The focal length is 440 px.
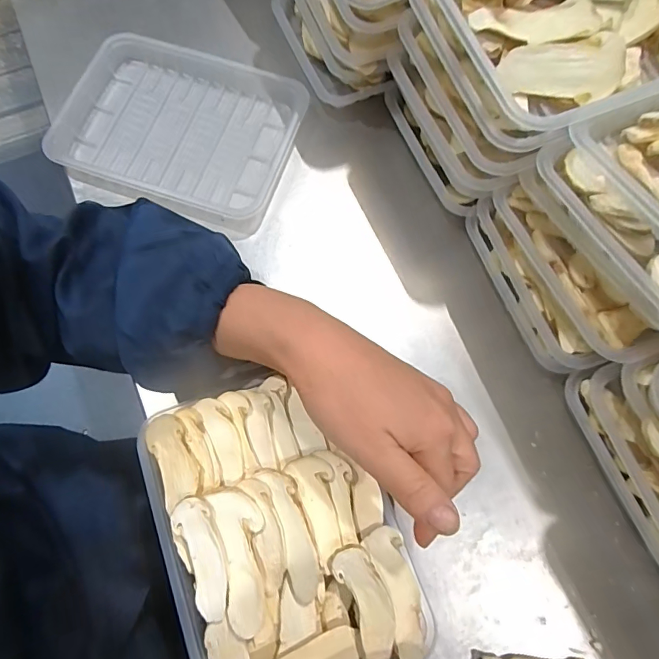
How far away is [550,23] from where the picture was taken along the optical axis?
251 millimetres

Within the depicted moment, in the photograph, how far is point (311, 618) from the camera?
10.11 inches

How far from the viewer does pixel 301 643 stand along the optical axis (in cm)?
25.1

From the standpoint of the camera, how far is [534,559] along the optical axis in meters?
0.302

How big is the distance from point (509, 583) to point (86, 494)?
1.114 ft

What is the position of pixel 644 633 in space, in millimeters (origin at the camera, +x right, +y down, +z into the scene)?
(192, 187, 301)

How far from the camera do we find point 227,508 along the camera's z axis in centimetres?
25.5

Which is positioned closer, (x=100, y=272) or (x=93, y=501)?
(x=100, y=272)

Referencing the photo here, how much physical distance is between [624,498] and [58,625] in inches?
16.38

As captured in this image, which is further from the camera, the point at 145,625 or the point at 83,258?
the point at 145,625

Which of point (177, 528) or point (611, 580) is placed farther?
point (611, 580)

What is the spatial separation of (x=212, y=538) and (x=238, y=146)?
11.54 inches

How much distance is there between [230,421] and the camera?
0.884 feet

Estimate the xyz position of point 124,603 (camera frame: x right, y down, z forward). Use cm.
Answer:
(-17.6, 23.2, 36.4)

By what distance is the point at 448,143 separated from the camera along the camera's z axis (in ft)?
1.027

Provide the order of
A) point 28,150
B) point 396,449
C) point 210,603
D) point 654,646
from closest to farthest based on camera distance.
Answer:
point 396,449 < point 210,603 < point 654,646 < point 28,150

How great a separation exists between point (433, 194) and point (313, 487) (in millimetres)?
247

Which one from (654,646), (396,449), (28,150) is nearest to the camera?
(396,449)

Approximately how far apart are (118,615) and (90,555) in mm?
53

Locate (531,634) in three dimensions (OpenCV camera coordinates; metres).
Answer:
(0.120, 0.185, 0.288)

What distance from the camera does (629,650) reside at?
0.972 ft

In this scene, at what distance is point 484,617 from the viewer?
11.34 inches

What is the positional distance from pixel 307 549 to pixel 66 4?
1.723ft
